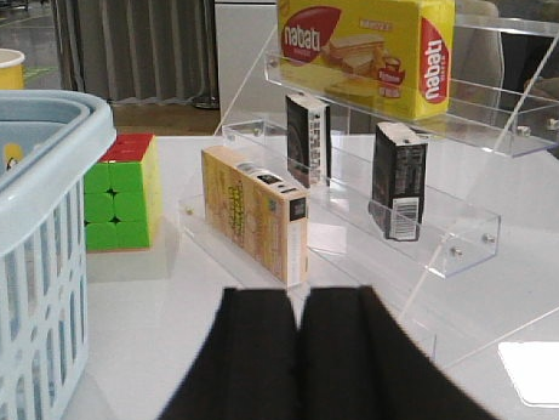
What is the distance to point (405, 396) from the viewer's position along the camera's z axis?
81mm

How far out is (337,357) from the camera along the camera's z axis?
3.72 inches

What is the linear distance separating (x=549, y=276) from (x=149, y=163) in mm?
383

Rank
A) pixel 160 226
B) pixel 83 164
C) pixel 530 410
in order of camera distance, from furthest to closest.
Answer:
pixel 160 226 > pixel 530 410 > pixel 83 164

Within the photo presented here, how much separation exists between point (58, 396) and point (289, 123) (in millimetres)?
284

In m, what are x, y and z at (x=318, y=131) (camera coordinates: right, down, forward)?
(0.033, -0.066, 0.498)

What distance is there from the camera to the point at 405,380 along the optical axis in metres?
0.085

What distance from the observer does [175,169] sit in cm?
77.7

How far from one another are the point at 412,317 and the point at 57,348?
26.3 cm

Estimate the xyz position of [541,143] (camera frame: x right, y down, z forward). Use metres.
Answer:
(0.176, -0.044, 0.398)

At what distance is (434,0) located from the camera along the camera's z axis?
430 mm

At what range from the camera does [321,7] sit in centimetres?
51.4

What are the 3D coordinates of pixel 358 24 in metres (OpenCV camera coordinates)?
(0.065, -0.151, 0.480)

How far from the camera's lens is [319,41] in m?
0.529

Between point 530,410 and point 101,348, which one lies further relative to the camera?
point 101,348

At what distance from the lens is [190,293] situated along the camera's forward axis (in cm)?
51.1

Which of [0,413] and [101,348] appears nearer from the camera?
[0,413]

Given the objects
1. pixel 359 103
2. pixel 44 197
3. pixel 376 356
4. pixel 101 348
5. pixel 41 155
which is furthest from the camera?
pixel 359 103

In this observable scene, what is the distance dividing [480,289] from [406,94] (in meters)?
0.181

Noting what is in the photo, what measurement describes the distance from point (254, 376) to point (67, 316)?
0.298 meters

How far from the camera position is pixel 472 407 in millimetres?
80

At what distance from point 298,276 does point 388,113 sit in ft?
0.506

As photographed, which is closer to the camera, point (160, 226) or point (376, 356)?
point (376, 356)
